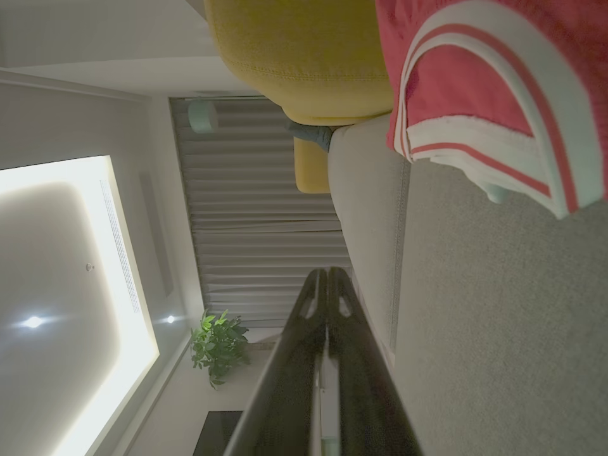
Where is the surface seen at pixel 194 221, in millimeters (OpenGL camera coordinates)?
(-1346, 74, -3985)

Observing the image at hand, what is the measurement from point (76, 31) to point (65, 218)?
1431 millimetres

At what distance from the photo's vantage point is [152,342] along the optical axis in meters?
3.576

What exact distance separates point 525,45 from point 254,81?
1.636ft

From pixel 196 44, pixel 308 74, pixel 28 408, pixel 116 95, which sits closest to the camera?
pixel 308 74

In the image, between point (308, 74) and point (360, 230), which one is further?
point (360, 230)

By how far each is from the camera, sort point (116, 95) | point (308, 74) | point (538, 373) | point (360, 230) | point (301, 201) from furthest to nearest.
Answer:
point (301, 201)
point (116, 95)
point (360, 230)
point (308, 74)
point (538, 373)

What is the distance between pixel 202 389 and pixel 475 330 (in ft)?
12.456

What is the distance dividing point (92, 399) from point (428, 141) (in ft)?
11.716

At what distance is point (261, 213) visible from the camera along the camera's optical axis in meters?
3.920

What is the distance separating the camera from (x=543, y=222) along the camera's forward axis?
152mm

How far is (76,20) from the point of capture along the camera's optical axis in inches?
66.56

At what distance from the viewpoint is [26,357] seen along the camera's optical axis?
7.025 ft

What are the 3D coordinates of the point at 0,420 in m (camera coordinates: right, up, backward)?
(-1.937, -1.221, -1.909)

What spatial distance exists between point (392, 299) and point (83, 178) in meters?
2.947

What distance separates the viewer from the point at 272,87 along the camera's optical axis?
21.53 inches

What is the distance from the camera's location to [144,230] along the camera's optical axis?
11.732 feet

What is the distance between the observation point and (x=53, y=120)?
94.03 inches

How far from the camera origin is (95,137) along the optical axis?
2.816 m

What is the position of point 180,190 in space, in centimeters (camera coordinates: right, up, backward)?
(-144.9, 43.0, -383.9)

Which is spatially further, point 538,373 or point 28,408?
point 28,408

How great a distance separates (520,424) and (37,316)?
295.6cm
